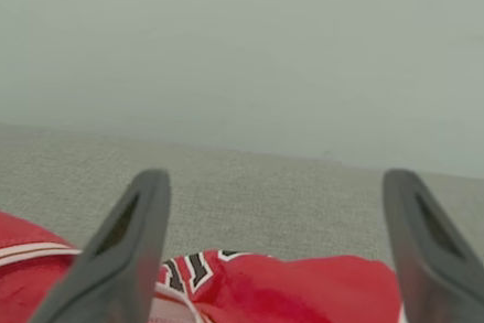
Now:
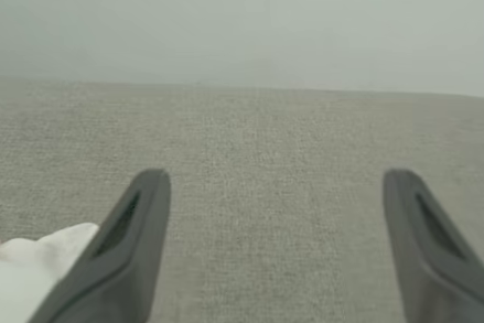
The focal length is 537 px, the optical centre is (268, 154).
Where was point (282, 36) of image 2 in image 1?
[417, 117]
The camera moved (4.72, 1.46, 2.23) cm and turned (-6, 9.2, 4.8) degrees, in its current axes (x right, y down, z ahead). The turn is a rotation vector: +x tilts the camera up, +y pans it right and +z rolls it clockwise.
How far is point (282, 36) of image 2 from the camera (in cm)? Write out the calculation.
In image 1: (417, 117)
Lens distortion: small
With the camera's turn undone = (417, 117) rotated by (6, -9.2, -4.8) degrees = (323, 53)
Parallax in x = 323 − 282 = 41 px
Pixels from centre = 323 − 268 = 55 px
Depth = (focal length × move right − pixels from centre × move ahead) / parallax = (537 × 4.72 − 55 × 2.23) / 41 = (2534.64 − 122.65) / 41 = 2411.99 / 41 = 58.8 cm
